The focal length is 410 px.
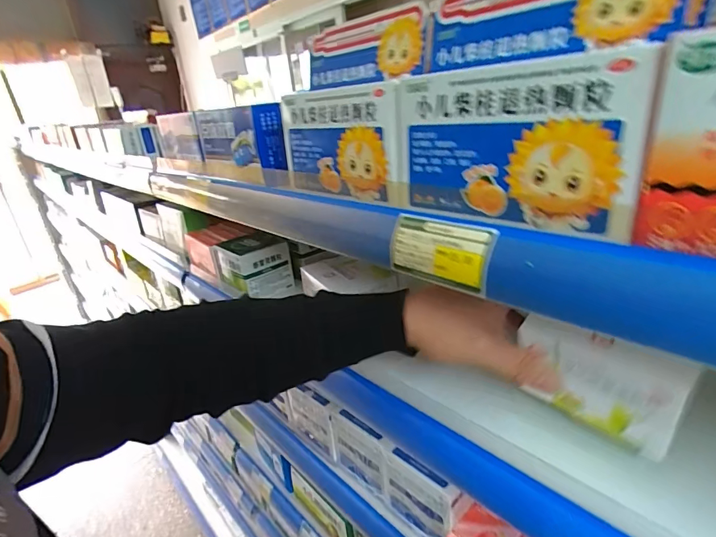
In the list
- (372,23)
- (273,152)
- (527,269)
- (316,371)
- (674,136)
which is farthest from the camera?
(273,152)

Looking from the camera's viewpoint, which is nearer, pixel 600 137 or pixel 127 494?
pixel 600 137

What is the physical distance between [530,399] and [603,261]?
0.182 meters

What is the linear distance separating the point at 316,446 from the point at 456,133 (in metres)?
0.467

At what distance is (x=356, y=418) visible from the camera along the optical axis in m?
0.498

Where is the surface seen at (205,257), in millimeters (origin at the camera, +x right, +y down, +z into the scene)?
(-236, -17, 643)

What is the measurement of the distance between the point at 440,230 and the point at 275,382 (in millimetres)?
204

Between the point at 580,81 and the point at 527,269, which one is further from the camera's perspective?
the point at 527,269

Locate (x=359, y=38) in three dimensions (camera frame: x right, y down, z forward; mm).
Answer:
(1, -183, 330)

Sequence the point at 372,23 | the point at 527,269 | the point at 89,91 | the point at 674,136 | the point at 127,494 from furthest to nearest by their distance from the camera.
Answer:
the point at 89,91
the point at 127,494
the point at 372,23
the point at 527,269
the point at 674,136

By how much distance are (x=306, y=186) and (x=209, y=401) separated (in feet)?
0.674

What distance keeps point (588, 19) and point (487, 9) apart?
2.41 inches

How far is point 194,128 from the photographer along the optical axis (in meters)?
0.500

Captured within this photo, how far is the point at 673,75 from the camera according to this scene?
16.2 cm

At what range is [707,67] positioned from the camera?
154 millimetres

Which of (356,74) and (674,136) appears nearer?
(674,136)

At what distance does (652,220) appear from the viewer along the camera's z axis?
18.2cm

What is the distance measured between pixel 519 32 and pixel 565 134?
81mm

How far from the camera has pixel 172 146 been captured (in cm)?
56.3

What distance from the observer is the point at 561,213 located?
0.212m

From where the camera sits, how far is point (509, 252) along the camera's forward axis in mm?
224

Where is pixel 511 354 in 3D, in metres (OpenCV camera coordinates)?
(0.107, 0.060, 0.289)

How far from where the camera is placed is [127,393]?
0.339 meters
